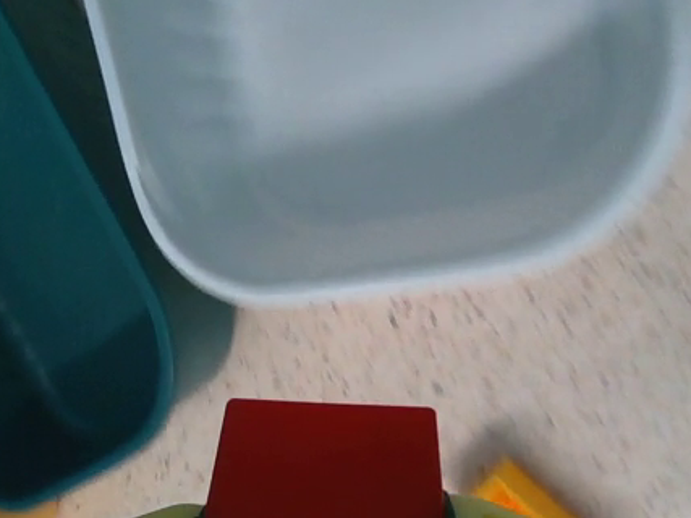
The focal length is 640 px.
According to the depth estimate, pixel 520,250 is 165 mm from the camera.
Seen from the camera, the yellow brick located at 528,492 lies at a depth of 227 mm.
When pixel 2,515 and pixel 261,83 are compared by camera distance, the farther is pixel 2,515.
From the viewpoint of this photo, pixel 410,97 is 232 mm away.
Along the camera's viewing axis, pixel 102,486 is 328 mm out.
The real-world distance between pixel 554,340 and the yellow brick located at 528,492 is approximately 56 mm.
